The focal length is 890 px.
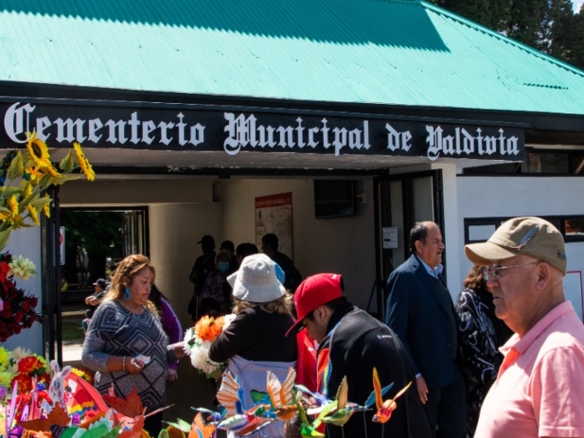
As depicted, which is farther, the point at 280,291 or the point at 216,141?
the point at 216,141

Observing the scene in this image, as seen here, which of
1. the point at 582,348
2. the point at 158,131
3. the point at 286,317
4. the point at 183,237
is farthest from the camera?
the point at 183,237

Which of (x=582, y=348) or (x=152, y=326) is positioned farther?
(x=152, y=326)

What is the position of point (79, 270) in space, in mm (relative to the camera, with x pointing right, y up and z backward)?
(-7462, -1782, -31715)

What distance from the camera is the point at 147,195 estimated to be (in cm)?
1394

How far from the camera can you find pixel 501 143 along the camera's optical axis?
8.58m

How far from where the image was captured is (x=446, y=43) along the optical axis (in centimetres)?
1139

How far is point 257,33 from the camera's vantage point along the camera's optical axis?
9.89m

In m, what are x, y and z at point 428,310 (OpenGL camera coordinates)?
(0.88, -0.59, -5.82)

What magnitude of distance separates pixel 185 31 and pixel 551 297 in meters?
7.33

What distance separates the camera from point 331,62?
9571 mm

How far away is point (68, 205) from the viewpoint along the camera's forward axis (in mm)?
12697

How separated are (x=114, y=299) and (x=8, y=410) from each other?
1858 millimetres

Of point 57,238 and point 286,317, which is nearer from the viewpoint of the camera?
point 286,317

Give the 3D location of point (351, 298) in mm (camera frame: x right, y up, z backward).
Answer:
(768, -1017, -11546)

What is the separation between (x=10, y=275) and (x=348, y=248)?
269 inches

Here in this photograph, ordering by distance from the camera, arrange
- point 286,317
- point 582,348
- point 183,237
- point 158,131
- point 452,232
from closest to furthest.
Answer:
point 582,348 < point 286,317 < point 158,131 < point 452,232 < point 183,237

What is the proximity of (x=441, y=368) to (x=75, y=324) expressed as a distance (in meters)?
17.6

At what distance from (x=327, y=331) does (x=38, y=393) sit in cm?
124

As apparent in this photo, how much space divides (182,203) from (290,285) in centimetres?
549

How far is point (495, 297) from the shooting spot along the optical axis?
8.98ft

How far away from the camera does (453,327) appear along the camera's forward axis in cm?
591

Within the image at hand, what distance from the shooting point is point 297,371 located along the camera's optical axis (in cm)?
480
